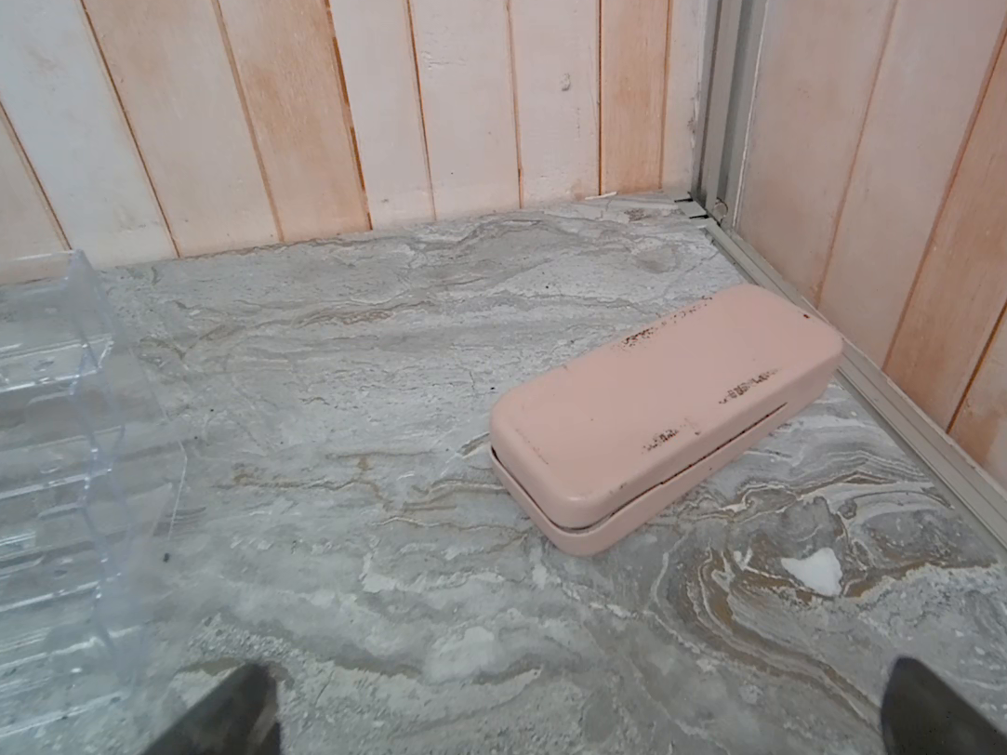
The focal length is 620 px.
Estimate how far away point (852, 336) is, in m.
0.412
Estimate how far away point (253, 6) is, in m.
0.400
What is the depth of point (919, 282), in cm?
35.5
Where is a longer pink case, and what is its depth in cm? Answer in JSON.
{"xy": [665, 412], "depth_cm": 26.9}
